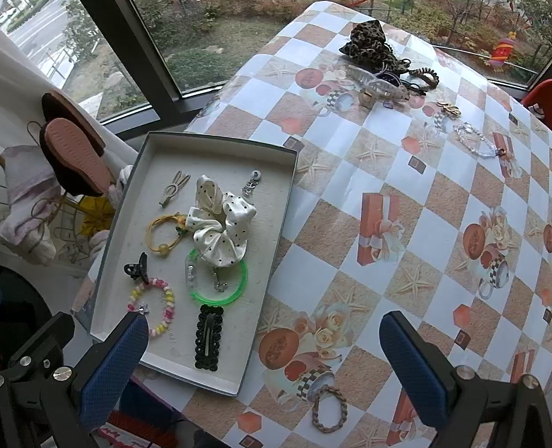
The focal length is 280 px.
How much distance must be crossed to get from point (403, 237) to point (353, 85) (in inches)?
9.95

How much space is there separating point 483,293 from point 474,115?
1.012 feet

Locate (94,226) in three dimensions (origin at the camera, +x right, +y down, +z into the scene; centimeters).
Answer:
(-67.6, 0.2, 86.8)

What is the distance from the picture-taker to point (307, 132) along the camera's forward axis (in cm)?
36.9

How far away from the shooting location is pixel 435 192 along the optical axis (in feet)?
1.10

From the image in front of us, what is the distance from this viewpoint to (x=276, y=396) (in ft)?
0.91

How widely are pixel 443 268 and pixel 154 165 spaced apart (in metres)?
0.42

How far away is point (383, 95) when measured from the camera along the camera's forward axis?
381 mm

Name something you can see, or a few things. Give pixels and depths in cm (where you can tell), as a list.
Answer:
- desk [427, 208]: 33.1 cm
- brown braided hair tie [328, 407]
- clear bead bracelet [474, 139]
- leopard-print scrunchie [366, 40]: 37.3 cm

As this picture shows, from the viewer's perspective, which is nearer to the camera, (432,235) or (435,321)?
(435,321)

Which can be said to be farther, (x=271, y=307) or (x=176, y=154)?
(x=176, y=154)

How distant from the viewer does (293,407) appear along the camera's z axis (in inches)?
10.74

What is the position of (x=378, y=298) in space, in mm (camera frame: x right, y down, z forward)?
(122, 88, 304)

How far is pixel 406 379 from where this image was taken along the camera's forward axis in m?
0.09

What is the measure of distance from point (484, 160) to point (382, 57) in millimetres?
240

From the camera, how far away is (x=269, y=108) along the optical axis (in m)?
0.38

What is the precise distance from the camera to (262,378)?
0.938 feet

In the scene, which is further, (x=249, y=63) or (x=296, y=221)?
(x=249, y=63)
